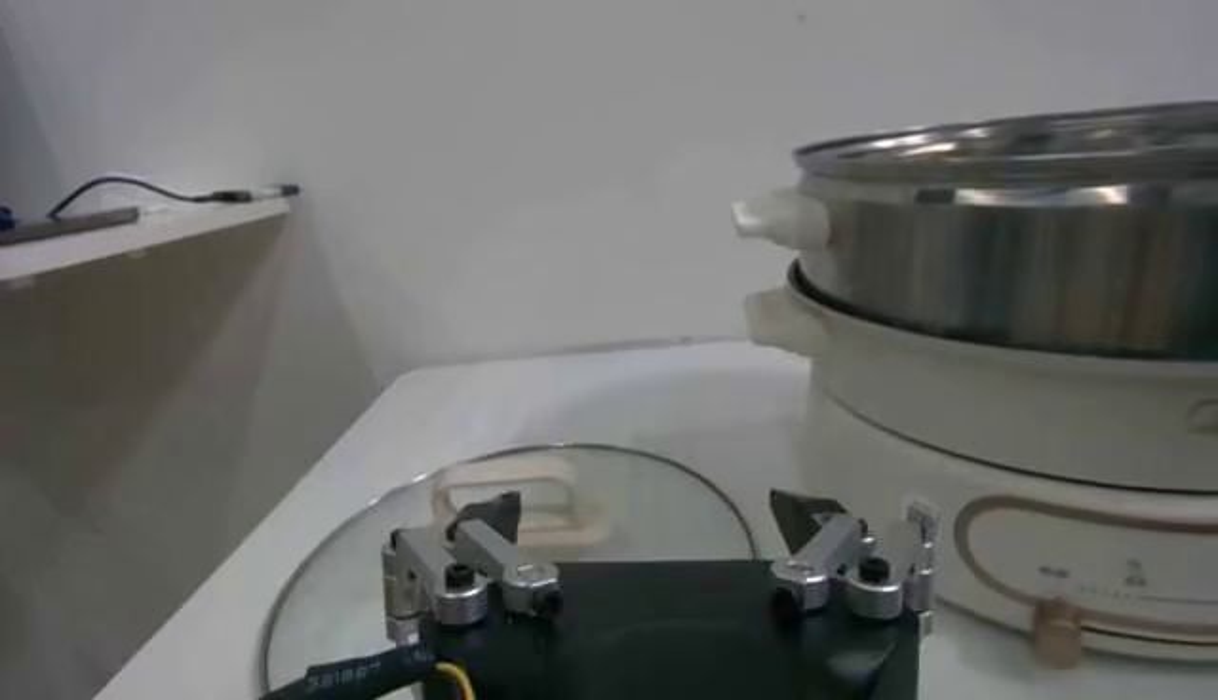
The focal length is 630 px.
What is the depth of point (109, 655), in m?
0.960
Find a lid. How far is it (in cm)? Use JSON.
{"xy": [636, 522], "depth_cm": 41.4}
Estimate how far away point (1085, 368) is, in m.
0.233
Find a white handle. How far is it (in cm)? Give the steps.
Pixel: (785, 217)
Opposite edges: (733, 219), (828, 219)
Apparent span = 828 - 733 = 95 px
Actual span: about 5.0 cm
Depth = focal length * actual span / apparent span = 630 * 5.0 / 95 = 33.2 cm
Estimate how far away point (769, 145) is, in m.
0.642
